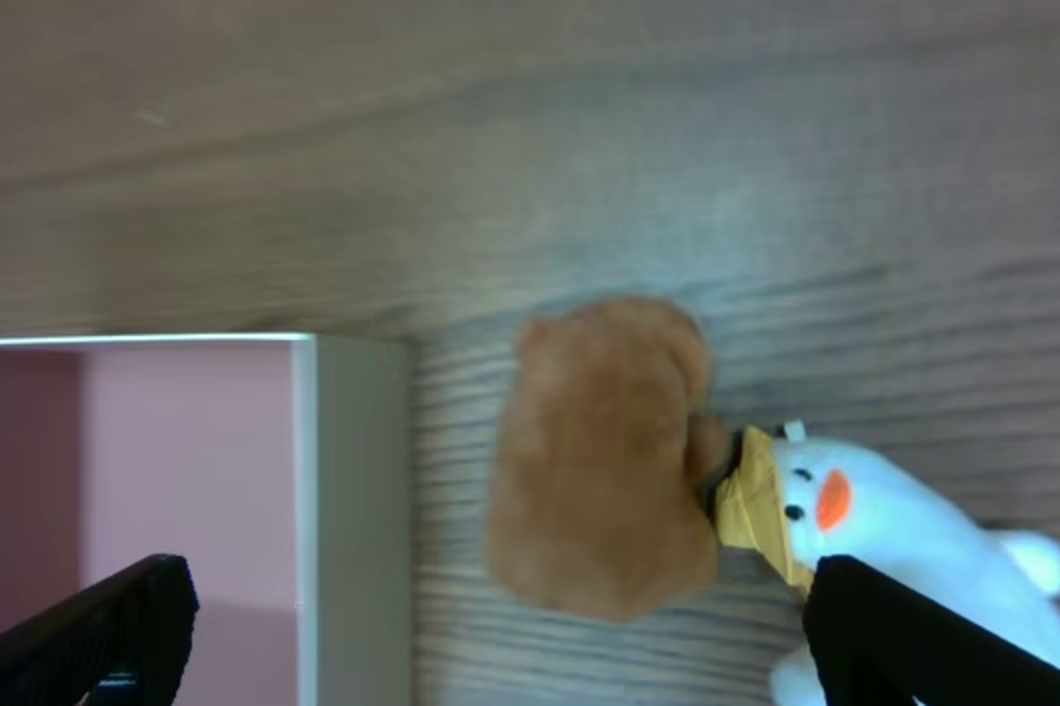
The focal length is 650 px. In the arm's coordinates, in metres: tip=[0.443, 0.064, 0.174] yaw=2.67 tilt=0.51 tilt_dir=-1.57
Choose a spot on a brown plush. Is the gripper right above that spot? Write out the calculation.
Brown plush: at (601, 481)
Where the gripper would land: (578, 477)
Gap right in the image ≈ 0.007 m
Gap up in the image ≈ -0.001 m
Image right, in the arm's axes = (cos(yaw), sin(yaw)) = (cos(2.67), sin(2.67)) = (-0.891, 0.454)
Image up, in the arm's axes = (-sin(yaw), cos(yaw)) = (-0.454, -0.891)
Move = gap right · image right + gap up · image up = 0.007 · (-0.891, 0.454) + (-0.001) · (-0.454, -0.891) = (-0.006, 0.004) m
Goal = tip + move = (0.443, 0.064) + (-0.006, 0.004) = (0.437, 0.068) m
Length of the move = √((-0.006)² + 0.004²) = 0.007 m
Lined up (within 0.02 m)? 0.007 < 0.02, so yes
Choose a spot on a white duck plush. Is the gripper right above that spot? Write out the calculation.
White duck plush: at (897, 541)
Where the gripper would land: (578, 477)
Gap right in the image ≈ 0.097 m
Gap up in the image ≈ -0.019 m
Image right, in the arm's axes = (cos(yaw), sin(yaw)) = (cos(2.67), sin(2.67)) = (-0.891, 0.454)
Image up, in the arm's axes = (-sin(yaw), cos(yaw)) = (-0.454, -0.891)
Move = gap right · image right + gap up · image up = 0.097 · (-0.891, 0.454) + (-0.019) · (-0.454, -0.891) = (-0.078, 0.061) m
Goal = tip + move = (0.443, 0.064) + (-0.078, 0.061) = (0.365, 0.125) m
Length of the move = √((-0.078)² + 0.061²) = 0.099 m
Lined up (within 0.02 m)? 0.099 ≥ 0.02, so no
